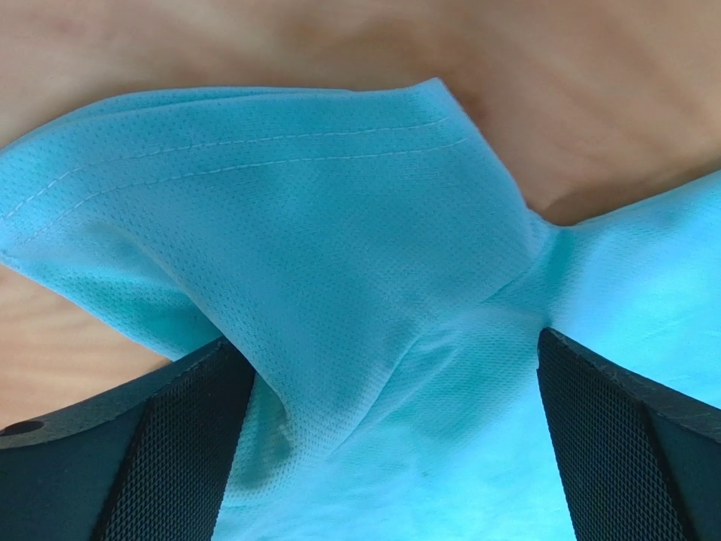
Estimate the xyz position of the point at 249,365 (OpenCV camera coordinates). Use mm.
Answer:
(-31, 27, 140)

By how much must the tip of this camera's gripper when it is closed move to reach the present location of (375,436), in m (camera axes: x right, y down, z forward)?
(-0.006, 0.040, 0.026)

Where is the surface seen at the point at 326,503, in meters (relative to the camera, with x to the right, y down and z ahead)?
(-0.013, 0.092, 0.194)

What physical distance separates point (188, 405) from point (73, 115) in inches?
2.72

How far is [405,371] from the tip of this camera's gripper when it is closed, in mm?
15

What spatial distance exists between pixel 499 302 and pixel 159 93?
4.19 inches

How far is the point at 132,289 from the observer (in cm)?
13.4

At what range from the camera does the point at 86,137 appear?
0.11 m

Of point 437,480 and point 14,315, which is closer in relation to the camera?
point 14,315

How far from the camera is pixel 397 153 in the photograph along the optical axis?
0.12 m

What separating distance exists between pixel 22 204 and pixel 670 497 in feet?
0.47

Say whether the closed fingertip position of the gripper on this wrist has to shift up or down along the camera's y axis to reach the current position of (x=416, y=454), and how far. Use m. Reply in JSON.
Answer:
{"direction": "down", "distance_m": 0.048}

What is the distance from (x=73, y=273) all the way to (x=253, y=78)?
2.66 inches

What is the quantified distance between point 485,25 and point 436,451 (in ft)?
0.47

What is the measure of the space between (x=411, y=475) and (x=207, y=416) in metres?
0.10

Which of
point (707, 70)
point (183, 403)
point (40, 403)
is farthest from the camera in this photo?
point (40, 403)

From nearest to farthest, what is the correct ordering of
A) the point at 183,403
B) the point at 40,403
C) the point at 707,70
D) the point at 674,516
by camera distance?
the point at 674,516, the point at 183,403, the point at 707,70, the point at 40,403

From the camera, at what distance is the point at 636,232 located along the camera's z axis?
0.14m

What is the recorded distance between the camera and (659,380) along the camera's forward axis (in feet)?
0.56

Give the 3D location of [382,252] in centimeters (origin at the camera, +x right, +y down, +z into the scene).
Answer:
(0.6, -0.5, 13.4)

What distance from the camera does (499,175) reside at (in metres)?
0.13

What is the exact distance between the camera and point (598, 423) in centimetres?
9.8

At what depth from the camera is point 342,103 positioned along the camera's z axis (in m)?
0.12

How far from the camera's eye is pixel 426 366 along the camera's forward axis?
0.16m

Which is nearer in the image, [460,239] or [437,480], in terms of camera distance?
[460,239]

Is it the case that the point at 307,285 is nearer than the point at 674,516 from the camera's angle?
No

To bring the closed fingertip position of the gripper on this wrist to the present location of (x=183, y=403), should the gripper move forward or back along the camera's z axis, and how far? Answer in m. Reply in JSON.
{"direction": "back", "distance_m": 0.048}
